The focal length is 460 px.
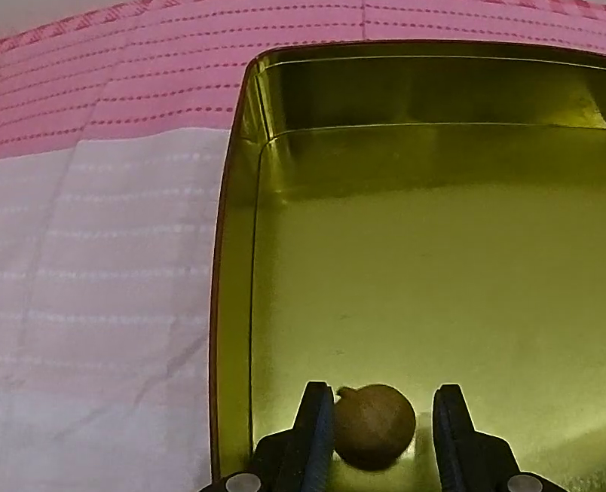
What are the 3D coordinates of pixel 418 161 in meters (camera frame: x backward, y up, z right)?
(-0.199, 0.038, 0.050)

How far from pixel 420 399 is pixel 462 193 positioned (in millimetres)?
90

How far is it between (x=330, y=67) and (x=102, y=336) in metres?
0.139

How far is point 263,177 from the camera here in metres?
0.201

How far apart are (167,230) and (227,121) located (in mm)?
66

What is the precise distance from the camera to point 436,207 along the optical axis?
0.609 feet

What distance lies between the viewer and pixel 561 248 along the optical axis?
0.556ft

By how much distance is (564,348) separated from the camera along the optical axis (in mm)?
147

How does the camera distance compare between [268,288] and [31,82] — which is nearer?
[268,288]

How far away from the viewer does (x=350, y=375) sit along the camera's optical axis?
15.3 centimetres

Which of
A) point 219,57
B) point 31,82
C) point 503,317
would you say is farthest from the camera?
point 31,82

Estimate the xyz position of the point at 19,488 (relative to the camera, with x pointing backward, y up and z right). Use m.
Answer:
(-0.140, -0.089, -0.115)

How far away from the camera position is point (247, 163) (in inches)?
6.62

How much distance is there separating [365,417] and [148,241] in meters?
0.117

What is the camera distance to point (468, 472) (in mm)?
77

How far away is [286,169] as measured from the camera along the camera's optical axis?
204mm

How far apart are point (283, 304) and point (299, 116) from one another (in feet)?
0.280

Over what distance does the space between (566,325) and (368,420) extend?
86 mm

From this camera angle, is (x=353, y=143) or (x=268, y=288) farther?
(x=353, y=143)

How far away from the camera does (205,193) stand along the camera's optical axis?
0.201 m

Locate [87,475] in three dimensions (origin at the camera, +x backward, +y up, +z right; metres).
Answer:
(-0.142, -0.080, -0.081)

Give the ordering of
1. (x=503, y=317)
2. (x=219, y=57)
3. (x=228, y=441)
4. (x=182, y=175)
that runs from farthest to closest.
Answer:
1. (x=219, y=57)
2. (x=182, y=175)
3. (x=503, y=317)
4. (x=228, y=441)

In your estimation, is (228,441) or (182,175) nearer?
(228,441)
